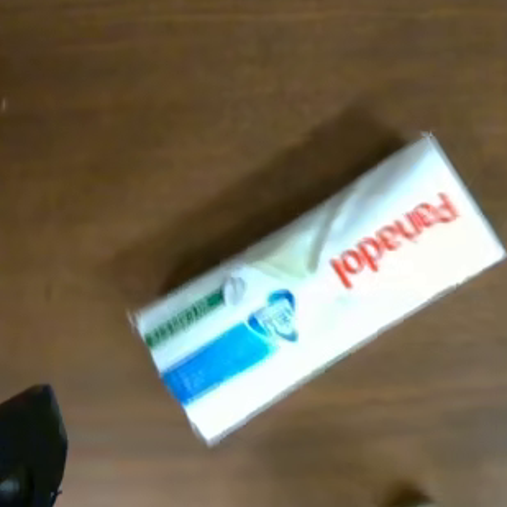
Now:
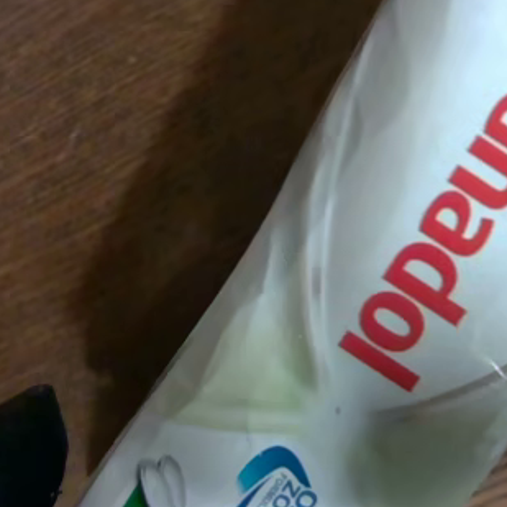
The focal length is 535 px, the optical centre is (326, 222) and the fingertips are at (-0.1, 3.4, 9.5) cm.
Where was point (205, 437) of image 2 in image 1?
[261, 275]
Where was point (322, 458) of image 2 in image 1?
[303, 300]
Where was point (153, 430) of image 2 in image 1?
[239, 266]
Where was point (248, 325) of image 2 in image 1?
[299, 240]
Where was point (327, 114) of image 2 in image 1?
[358, 181]
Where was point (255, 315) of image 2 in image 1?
[304, 237]
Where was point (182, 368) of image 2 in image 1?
[264, 246]
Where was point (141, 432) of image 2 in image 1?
[235, 268]
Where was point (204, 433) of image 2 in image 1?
[260, 274]
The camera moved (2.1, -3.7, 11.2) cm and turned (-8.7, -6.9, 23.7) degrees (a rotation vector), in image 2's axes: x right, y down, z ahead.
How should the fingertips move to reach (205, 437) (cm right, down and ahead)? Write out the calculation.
Same point in image 1: (261, 275)
Lens distortion: small
Without the rotation = (261, 275) rotated by (8.7, 6.9, -23.7) degrees = (334, 204)
Shift in y = 204 − 437 = -233 px
Pixels from centre = 204 − 222 = -18 px
Depth = (focal length × move down − pixels from centre × move ahead) / shift = (535 × (-3.7) − (-18) × 11.2) / (-233) = (-1979.5 − (-201.6)) / (-233) = -1777.9 / (-233) = 7.6 cm
Right of the camera = (x − centre x) × depth / focal length = (205 − 326) × 7.6 / 535 = -1.7 cm
Down from the camera = (y − centre y) × depth / focal length = (437 − 222) × 7.6 / 535 = 3.1 cm
Offset = (right, down, depth) − fingertips = (-1.7, 3.1, 7.6) − (-0.1, 3.4, 9.5) = (-1.6, -0.3, -1.9) cm
Between the fingers? maybe
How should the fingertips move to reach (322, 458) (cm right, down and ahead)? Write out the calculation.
Same point in image 1: (303, 300)
Lens distortion: small
Without the rotation = (303, 300) rotated by (8.7, 6.9, -23.7) degrees = (382, 210)
Shift in y = 210 − 458 = -248 px
Pixels from centre = 210 − 222 = -12 px
Depth = (focal length × move down − pixels from centre × move ahead) / shift = (535 × (-3.7) − (-12) × 11.2) / (-248) = (-1979.5 − (-134.4)) / (-248) = -1845.1 / (-248) = 7.4 cm
Right of the camera = (x − centre x) × depth / focal length = (322 − 326) × 7.4 / 535 = -0.1 cm
Down from the camera = (y − centre y) × depth / focal length = (458 − 222) × 7.4 / 535 = 3.3 cm
Offset = (right, down, depth) − fingertips = (-0.1, 3.3, 7.4) − (-0.1, 3.4, 9.5) = (0.0, -0.1, -2.1) cm
Between the fingers? yes
